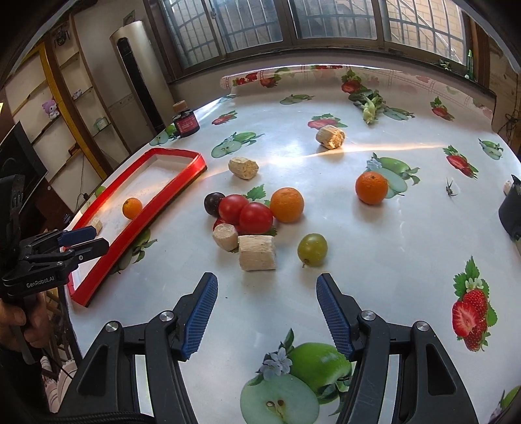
depth from camera for the beige cap
(Unit: centimeters) -> 39.2 cm
How far away from the viewer does the orange at (286,204) sit in centimeters? -> 19.0 cm
Estimate, in the real 3D scene, the distance from the orange at (286,204) to the red tomato at (256,219). (Unit: centimeters) -> 3.3 cm
How wide is the orange at (286,204), for grasping purposes in centimeters? -> 3.3 cm
